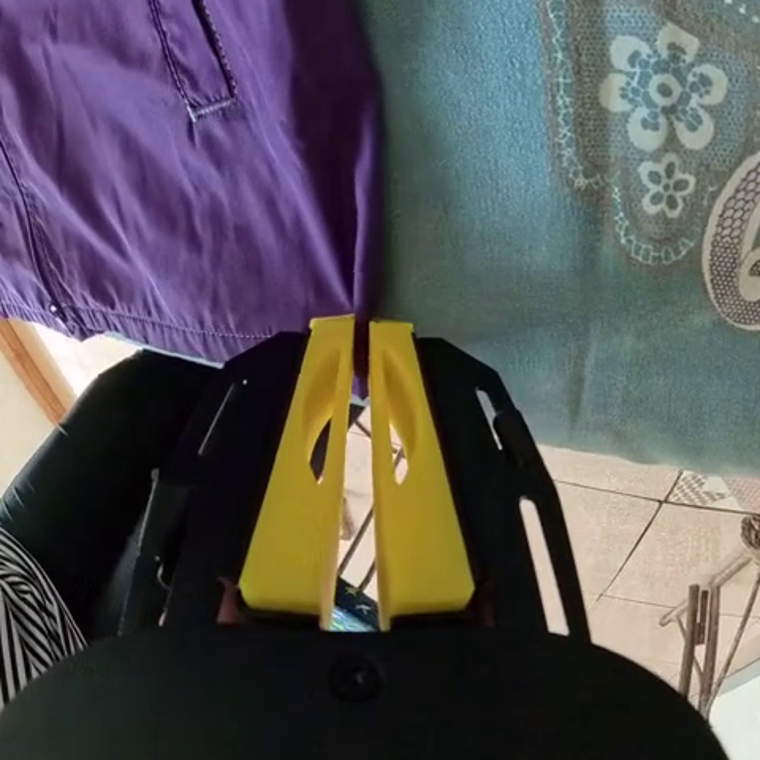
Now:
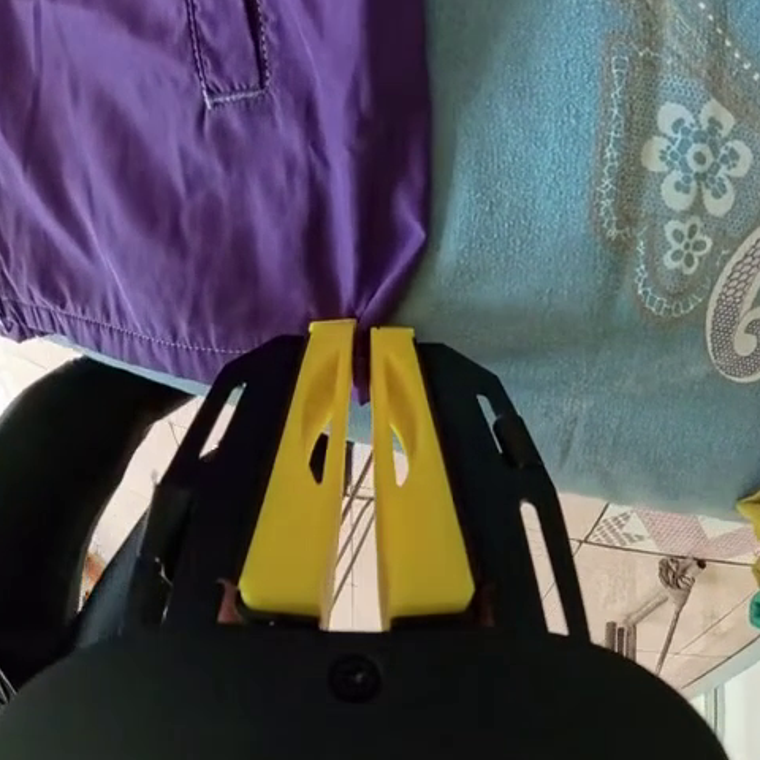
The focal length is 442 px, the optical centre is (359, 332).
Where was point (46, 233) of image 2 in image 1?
[90, 244]
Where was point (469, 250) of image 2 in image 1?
[445, 218]
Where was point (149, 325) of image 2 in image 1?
[181, 317]
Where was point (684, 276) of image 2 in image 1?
[669, 219]
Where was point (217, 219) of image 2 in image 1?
[221, 217]
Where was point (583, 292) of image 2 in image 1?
[562, 247]
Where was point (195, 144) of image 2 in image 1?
[191, 154]
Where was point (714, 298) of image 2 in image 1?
[708, 240]
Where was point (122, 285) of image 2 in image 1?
[156, 284]
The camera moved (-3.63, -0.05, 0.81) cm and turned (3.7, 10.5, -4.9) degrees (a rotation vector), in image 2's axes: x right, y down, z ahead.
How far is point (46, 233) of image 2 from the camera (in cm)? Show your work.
In image 1: (90, 244)
Lens distortion: too large to triangulate
Depth by eye ≈ 23.2 cm
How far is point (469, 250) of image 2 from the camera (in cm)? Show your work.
In image 1: (445, 218)
Lens distortion: small
Without the rotation = (445, 218) rotated by (-3.7, -10.5, 4.9) degrees = (370, 254)
Disparity in x = 370 - 469 = -99 px
Pixels from centre = 370 - 359 = 11 px
Depth = (focal length × move right - pixels from centre × move ahead) / disparity = (442 × (-3.63) - 11 × 0.81) / (-99) = (-1604.46 - 8.91) / (-99) = -1613.37 / (-99) = 16.3 cm
